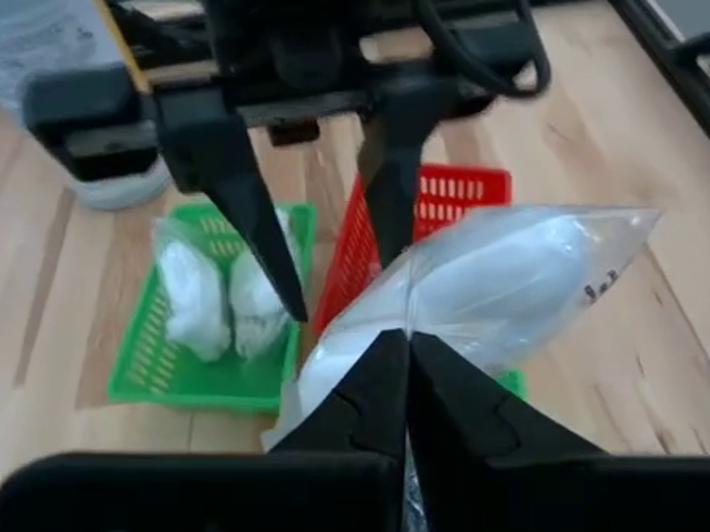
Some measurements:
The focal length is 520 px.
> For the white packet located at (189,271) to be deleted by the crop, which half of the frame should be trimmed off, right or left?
Left
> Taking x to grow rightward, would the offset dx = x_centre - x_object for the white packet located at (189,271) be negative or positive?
Positive
